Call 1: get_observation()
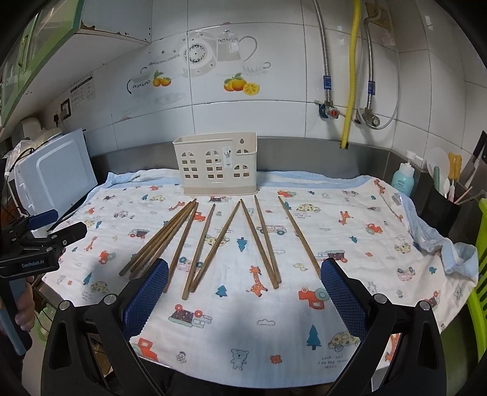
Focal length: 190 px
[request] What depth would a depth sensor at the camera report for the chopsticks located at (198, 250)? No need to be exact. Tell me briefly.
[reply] Roughly 31cm.
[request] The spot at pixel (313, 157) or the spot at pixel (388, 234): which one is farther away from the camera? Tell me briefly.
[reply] That's the spot at pixel (313, 157).
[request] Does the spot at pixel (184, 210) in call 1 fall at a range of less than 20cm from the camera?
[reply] Nope.
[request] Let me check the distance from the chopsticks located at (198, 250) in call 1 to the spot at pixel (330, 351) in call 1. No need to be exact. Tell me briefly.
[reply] About 26cm apart.
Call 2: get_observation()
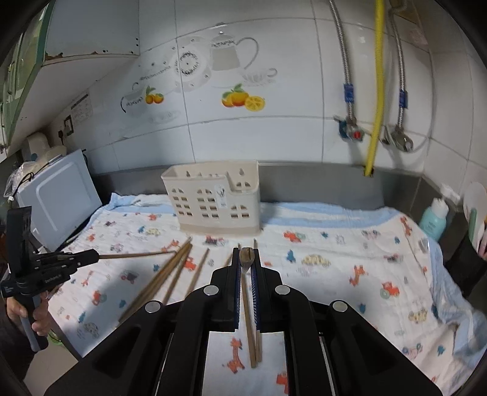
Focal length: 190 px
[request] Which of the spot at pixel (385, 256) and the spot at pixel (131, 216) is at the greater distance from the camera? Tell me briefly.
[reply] That would be the spot at pixel (131, 216).
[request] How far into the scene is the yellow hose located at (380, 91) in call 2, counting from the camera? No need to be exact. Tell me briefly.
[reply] Around 26cm.
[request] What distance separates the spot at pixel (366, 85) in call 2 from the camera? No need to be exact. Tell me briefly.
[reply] Depth: 28cm.
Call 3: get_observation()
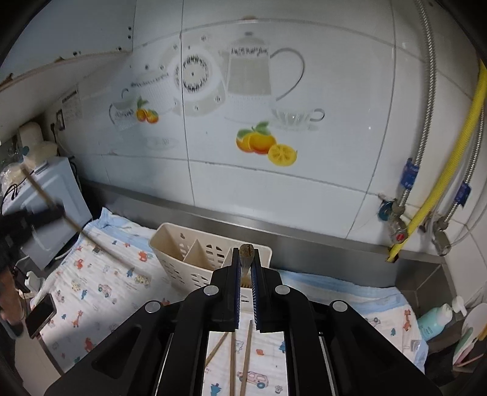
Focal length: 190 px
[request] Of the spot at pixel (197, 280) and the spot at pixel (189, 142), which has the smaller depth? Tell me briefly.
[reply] The spot at pixel (197, 280) is closer to the camera.
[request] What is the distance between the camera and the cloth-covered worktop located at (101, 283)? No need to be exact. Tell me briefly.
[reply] That's 34cm.
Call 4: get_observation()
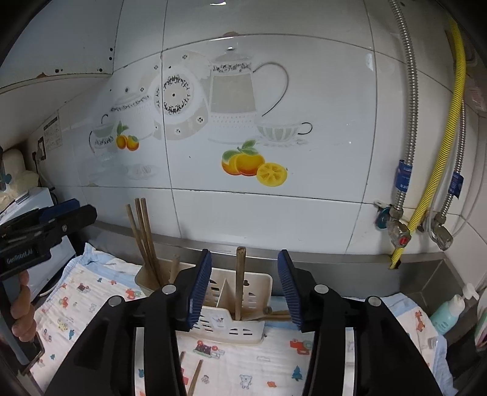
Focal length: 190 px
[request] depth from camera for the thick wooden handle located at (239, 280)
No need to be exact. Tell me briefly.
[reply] Looks like 17cm.
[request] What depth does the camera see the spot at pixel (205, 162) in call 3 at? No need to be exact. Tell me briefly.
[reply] Maybe 34cm.
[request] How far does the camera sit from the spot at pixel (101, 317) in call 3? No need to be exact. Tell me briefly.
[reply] 27cm from the camera.
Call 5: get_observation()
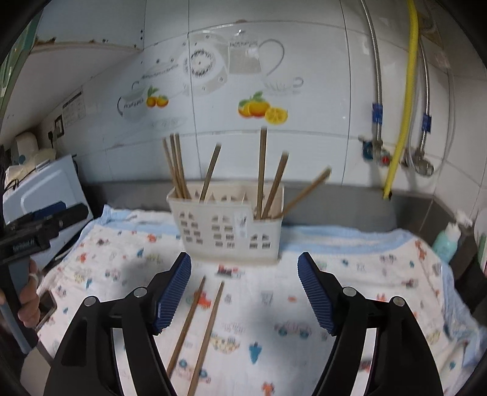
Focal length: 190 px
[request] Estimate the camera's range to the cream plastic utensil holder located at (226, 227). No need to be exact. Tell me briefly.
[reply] It's about 30cm away.
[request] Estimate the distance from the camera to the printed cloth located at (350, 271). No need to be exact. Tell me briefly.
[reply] 31cm from the camera.
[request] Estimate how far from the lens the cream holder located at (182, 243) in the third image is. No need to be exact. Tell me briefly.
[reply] Maybe 34cm.
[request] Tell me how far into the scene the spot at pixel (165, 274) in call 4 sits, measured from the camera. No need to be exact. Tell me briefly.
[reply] 28cm, roughly.
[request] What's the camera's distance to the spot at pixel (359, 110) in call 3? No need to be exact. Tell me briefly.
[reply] 20cm, roughly.
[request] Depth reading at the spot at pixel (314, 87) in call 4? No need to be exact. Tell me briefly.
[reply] Its depth is about 20cm.
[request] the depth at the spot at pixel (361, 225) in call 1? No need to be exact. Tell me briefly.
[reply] Maybe 34cm.
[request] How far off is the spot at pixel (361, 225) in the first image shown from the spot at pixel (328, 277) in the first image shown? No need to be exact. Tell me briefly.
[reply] Roughly 32cm in a straight line.
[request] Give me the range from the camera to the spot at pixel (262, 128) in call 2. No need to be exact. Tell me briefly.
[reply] Looks like 41cm.
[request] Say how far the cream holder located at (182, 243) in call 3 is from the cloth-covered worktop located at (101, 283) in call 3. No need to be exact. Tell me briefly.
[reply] Around 27cm, point to point.
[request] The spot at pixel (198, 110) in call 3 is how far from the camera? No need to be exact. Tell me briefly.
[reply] 28cm or so.
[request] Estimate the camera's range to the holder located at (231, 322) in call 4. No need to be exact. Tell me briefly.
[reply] 22cm or so.
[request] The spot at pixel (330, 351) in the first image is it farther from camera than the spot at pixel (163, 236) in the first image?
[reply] Nope.
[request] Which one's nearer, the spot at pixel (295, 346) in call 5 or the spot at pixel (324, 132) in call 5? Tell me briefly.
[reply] The spot at pixel (295, 346) in call 5 sits closer.
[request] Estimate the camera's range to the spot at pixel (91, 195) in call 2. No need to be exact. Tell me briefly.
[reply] That's 53cm.
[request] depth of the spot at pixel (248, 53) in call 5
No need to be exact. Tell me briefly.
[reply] I'd say 28cm.
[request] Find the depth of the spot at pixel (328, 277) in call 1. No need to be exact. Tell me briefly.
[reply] Close to 9cm.
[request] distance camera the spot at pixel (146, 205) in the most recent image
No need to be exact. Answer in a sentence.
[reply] The spot at pixel (146, 205) in the most recent image sits about 49cm away.
